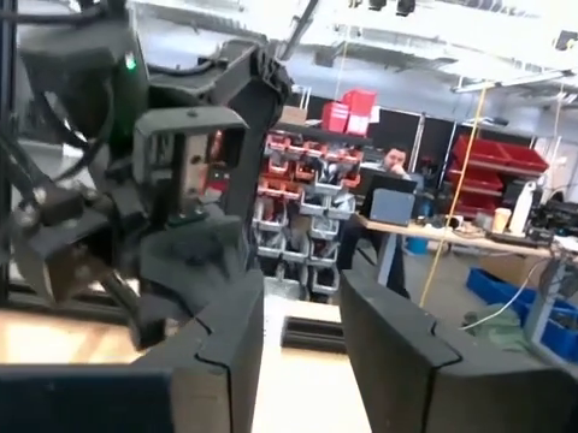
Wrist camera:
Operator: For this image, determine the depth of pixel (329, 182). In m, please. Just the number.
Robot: 2.24
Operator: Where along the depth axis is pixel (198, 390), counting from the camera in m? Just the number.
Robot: 0.04
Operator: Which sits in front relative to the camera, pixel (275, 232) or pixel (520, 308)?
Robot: pixel (275, 232)
